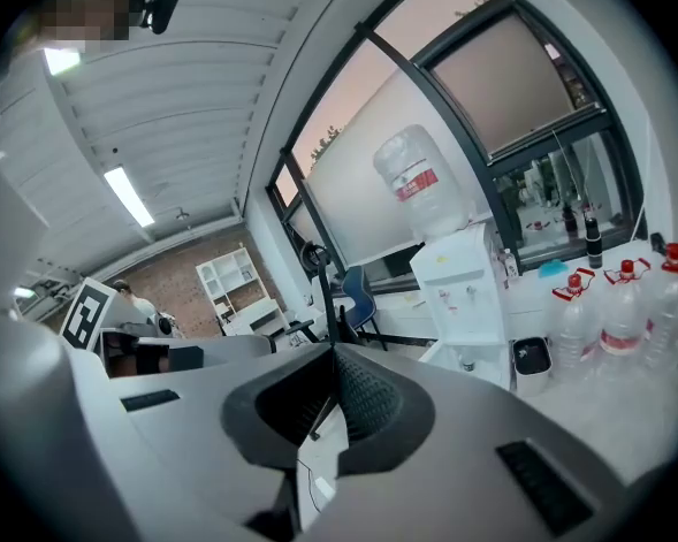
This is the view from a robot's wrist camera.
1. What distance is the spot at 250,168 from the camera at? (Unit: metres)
2.294 m.
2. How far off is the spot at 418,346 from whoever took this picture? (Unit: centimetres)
130.9 cm.
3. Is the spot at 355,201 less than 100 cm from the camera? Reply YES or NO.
NO.
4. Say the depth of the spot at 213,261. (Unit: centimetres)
296.6 cm.
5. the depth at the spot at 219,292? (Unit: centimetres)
293.6 cm.
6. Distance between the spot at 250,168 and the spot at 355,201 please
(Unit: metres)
1.888 m.
